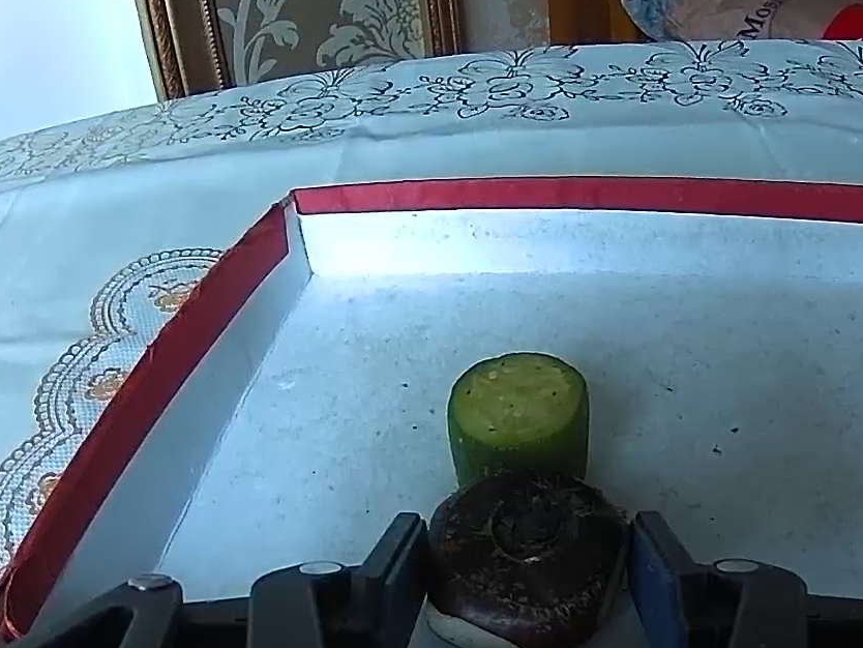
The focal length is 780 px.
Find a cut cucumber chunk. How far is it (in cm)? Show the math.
Pixel: (519, 417)
Endpoints: (447, 423), (589, 413)
Apparent span = √((589 − 447)² + (423 − 413)²) = 142 px
Physical span ≈ 3.2 cm
Depth = focal length × physical span ÷ apparent span = 780 × 3.2 ÷ 142 = 17.6 cm
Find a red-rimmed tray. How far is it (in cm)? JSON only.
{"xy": [670, 195], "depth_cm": 25.4}
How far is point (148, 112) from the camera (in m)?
0.483
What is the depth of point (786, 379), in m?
0.219
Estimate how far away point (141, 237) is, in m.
0.321
